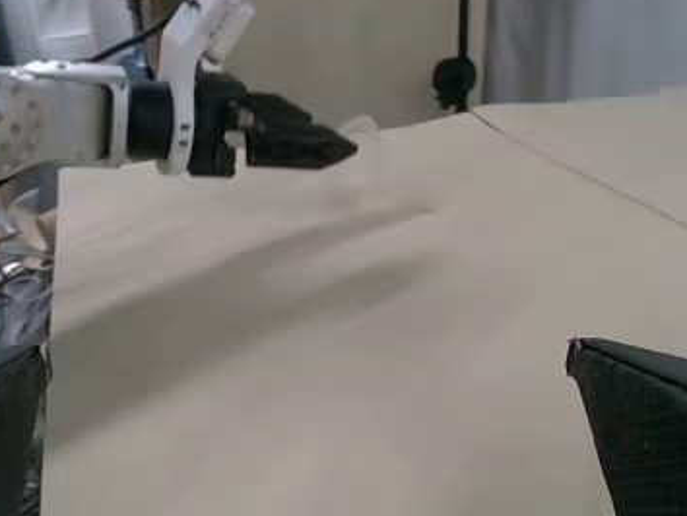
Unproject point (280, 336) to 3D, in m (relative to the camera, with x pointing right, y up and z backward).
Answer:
(-0.033, -0.040, -0.393)

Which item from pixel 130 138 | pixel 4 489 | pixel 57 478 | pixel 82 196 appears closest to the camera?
pixel 4 489

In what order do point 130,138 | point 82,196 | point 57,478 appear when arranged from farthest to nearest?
point 82,196
point 130,138
point 57,478

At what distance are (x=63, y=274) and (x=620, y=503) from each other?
0.43 metres

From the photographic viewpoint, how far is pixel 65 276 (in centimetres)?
46.6

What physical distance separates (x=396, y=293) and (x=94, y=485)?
7.92 inches

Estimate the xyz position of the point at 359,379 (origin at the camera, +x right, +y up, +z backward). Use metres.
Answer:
(0.007, -0.056, -0.354)

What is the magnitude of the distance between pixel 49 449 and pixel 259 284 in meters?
0.17

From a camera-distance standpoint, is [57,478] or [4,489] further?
[57,478]

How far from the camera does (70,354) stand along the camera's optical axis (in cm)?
38.3

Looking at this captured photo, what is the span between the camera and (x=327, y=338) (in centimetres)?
39.0

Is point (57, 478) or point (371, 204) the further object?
point (371, 204)

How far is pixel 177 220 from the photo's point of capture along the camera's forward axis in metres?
0.55

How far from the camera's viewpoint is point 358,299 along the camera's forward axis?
427 millimetres

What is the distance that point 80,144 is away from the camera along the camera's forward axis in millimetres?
414

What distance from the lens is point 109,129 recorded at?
423 mm

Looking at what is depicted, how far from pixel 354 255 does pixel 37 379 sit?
15.33 inches

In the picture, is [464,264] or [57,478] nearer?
[57,478]

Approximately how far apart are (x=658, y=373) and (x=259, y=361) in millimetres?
299

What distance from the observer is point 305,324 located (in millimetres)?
403

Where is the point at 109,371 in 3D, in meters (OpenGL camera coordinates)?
(-0.116, -0.056, -0.366)

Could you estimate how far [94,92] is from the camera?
411 millimetres

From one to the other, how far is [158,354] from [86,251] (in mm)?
154
